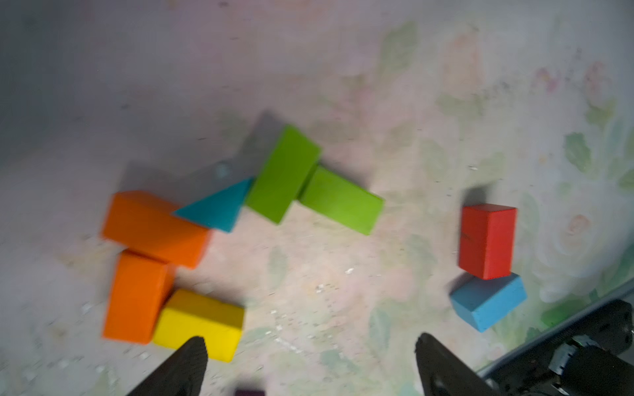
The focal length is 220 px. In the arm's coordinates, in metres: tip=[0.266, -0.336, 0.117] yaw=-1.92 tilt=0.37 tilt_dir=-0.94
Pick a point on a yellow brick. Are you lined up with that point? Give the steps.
Yellow brick: pixel (192, 314)
Where the gripper would land: (288, 249)
Error right in the picture ≈ -0.071 m
Error up in the picture ≈ -0.031 m
Picture right, in the arm's axes = (cos(yaw), sin(yaw)) = (cos(-1.92), sin(-1.92)) = (-0.342, -0.940)
Picture up, in the arm's axes = (-sin(yaw), cos(yaw)) = (0.940, -0.342)
Move = error right × picture right + error up × picture up = -0.071 × (-0.342, -0.940) + (-0.031) × (0.940, -0.342) = (-0.005, 0.077) m
Goal = tip + move = (0.266, -0.336) + (-0.005, 0.077) = (0.261, -0.259) m
Distance to move = √((-0.005)² + 0.077²) = 0.077 m
Lined up (within 0.02 m)? 0.077 ≥ 0.02, so no
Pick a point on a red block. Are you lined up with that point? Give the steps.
Red block: pixel (487, 231)
Where the gripper would land: (288, 249)
Error right in the picture ≈ 0.169 m
Error up in the picture ≈ 0.013 m
Picture right, in the arm's axes = (cos(yaw), sin(yaw)) = (cos(-1.92), sin(-1.92)) = (-0.342, -0.940)
Picture up, in the arm's axes = (-sin(yaw), cos(yaw)) = (0.940, -0.342)
Move = error right × picture right + error up × picture up = 0.169 × (-0.342, -0.940) + 0.013 × (0.940, -0.342) = (-0.046, -0.163) m
Goal = tip + move = (0.266, -0.336) + (-0.046, -0.163) = (0.220, -0.499) m
Distance to move = √((-0.046)² + (-0.163)²) = 0.169 m
Lined up (within 0.02 m)? 0.169 ≥ 0.02, so no
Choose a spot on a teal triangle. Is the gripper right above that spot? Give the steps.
Teal triangle: pixel (214, 212)
Where the gripper would land: (288, 249)
Error right in the picture ≈ -0.050 m
Error up in the picture ≈ 0.038 m
Picture right, in the arm's axes = (cos(yaw), sin(yaw)) = (cos(-1.92), sin(-1.92)) = (-0.342, -0.940)
Picture up, in the arm's axes = (-sin(yaw), cos(yaw)) = (0.940, -0.342)
Move = error right × picture right + error up × picture up = -0.050 × (-0.342, -0.940) + 0.038 × (0.940, -0.342) = (0.053, 0.034) m
Goal = tip + move = (0.266, -0.336) + (0.053, 0.034) = (0.319, -0.302) m
Distance to move = √(0.053² + 0.034²) = 0.063 m
Lined up (within 0.02 m)? 0.063 ≥ 0.02, so no
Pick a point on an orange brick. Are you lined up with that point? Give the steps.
Orange brick: pixel (142, 224)
Where the gripper would land: (288, 249)
Error right in the picture ≈ -0.093 m
Error up in the picture ≈ 0.032 m
Picture right, in the arm's axes = (cos(yaw), sin(yaw)) = (cos(-1.92), sin(-1.92)) = (-0.342, -0.940)
Picture up, in the arm's axes = (-sin(yaw), cos(yaw)) = (0.940, -0.342)
Move = error right × picture right + error up × picture up = -0.093 × (-0.342, -0.940) + 0.032 × (0.940, -0.342) = (0.062, 0.076) m
Goal = tip + move = (0.266, -0.336) + (0.062, 0.076) = (0.328, -0.260) m
Distance to move = √(0.062² + 0.076²) = 0.098 m
Lined up (within 0.02 m)? 0.098 ≥ 0.02, so no
